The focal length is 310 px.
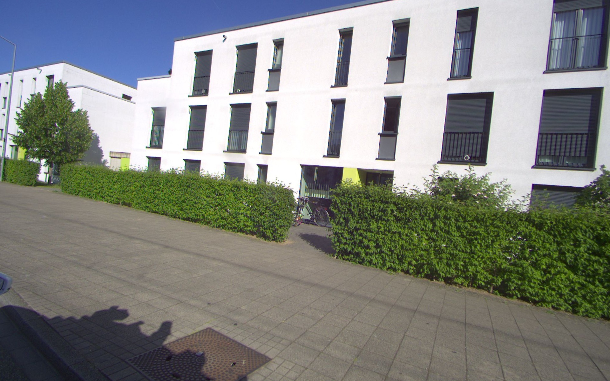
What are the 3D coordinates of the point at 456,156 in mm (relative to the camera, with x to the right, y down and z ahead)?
(5264, -1458, 11032)

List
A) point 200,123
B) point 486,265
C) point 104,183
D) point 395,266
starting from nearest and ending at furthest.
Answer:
1. point 486,265
2. point 395,266
3. point 104,183
4. point 200,123

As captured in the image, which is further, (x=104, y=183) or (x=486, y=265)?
(x=104, y=183)

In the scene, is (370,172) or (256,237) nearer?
(256,237)

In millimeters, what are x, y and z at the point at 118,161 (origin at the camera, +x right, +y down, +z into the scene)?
(-13659, -2618, 22867)

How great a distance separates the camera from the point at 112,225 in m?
8.06

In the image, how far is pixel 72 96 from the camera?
911 inches

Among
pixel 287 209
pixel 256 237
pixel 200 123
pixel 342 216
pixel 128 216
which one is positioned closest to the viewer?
pixel 342 216

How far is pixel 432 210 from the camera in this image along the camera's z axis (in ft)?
19.5

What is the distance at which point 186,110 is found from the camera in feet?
56.8

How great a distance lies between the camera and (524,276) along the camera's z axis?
5.33m

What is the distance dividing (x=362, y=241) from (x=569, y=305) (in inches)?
138

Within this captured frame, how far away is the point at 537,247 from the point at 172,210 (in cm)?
1034

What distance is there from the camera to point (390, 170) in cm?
1207

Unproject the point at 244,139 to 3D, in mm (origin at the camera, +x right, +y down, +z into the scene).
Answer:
(-3081, -2839, 15612)

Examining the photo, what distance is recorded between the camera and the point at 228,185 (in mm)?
9402

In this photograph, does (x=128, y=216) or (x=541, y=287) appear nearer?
(x=541, y=287)

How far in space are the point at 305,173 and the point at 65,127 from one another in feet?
51.9

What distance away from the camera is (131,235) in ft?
23.1

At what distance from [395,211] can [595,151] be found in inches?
290

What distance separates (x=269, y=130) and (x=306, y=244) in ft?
26.2

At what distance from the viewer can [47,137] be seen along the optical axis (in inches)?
808

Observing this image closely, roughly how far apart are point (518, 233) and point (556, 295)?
3.48 feet
